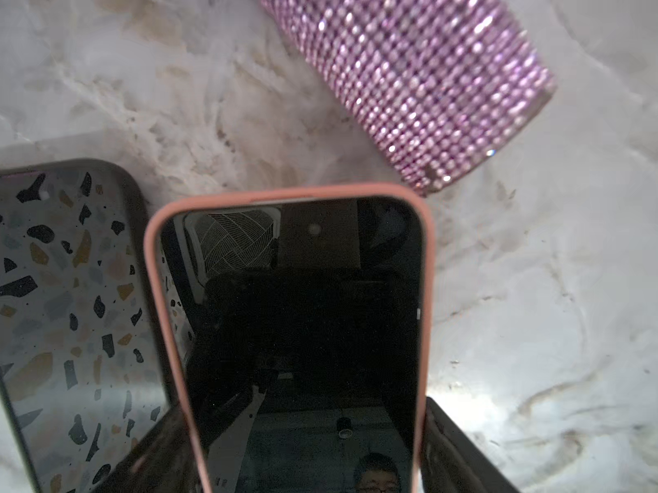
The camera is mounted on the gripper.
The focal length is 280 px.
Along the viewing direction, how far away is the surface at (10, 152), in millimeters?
98 millimeters
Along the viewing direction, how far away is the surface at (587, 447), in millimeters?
109 millimeters
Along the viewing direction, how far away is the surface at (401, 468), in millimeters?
89 millimeters
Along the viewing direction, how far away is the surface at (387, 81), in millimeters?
66 millimeters
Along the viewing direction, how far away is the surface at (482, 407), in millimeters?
108 millimeters
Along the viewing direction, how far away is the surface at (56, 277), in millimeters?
93 millimeters
